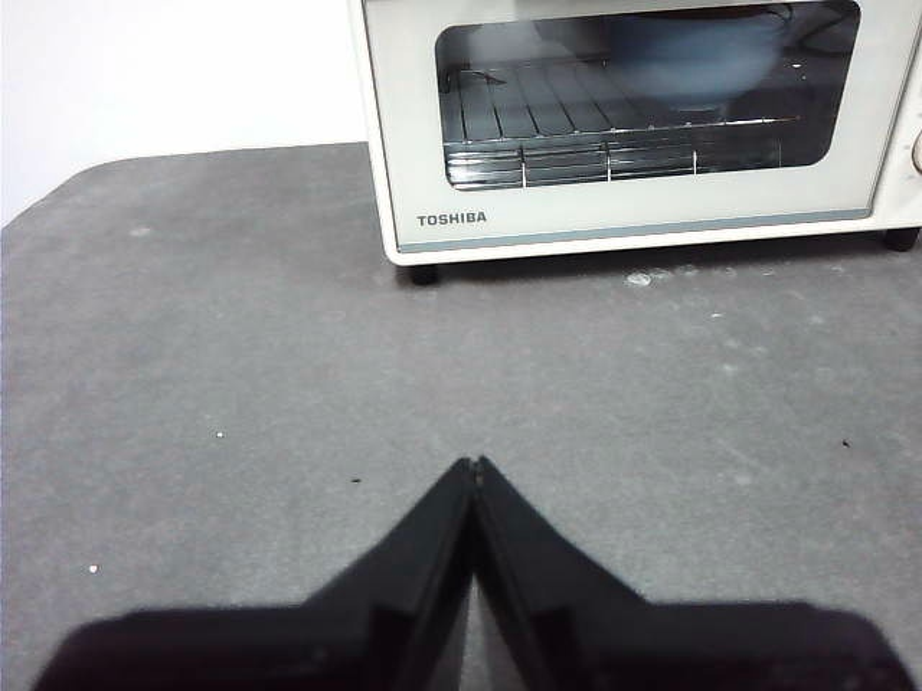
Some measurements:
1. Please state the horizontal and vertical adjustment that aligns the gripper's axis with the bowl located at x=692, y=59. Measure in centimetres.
right: 11.7 and up: 9.2
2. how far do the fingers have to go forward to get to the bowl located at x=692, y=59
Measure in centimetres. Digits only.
27.8
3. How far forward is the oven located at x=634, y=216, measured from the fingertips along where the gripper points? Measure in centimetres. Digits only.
29.9
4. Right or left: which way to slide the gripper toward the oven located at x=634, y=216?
right
